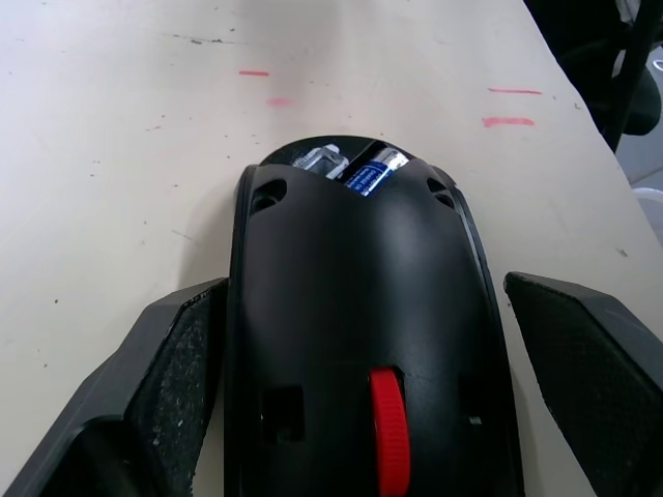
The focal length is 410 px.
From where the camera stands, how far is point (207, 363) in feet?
0.272

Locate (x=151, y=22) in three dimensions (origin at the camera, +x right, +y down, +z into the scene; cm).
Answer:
(-7.6, -9.5, 16.9)

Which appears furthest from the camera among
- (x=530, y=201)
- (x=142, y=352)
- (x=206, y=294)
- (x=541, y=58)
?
(x=541, y=58)

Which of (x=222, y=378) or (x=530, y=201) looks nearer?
(x=222, y=378)

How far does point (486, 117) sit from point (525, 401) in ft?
0.350

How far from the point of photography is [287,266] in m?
0.088

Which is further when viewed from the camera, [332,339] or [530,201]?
[530,201]

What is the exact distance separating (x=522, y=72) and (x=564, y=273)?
4.08 inches

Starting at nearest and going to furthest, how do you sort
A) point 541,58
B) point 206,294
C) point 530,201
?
point 206,294 → point 530,201 → point 541,58

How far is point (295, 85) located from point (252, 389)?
12.1cm

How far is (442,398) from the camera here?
78 mm

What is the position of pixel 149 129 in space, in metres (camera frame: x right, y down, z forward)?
(-0.061, -0.039, 0.135)

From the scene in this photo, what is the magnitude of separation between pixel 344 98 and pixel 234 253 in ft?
0.297

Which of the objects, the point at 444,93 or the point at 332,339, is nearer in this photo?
the point at 332,339

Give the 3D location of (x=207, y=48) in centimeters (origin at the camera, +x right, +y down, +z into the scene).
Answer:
(-5.0, -8.1, 16.3)

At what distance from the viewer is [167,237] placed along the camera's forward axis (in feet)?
0.367

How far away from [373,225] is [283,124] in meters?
0.065

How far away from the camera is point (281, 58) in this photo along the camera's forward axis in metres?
0.165

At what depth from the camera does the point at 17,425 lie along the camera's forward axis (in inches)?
3.25

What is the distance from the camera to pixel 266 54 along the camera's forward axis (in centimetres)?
16.5

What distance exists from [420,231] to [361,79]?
8.9 cm

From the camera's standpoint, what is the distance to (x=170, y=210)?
0.117m

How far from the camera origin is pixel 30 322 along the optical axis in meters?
0.095
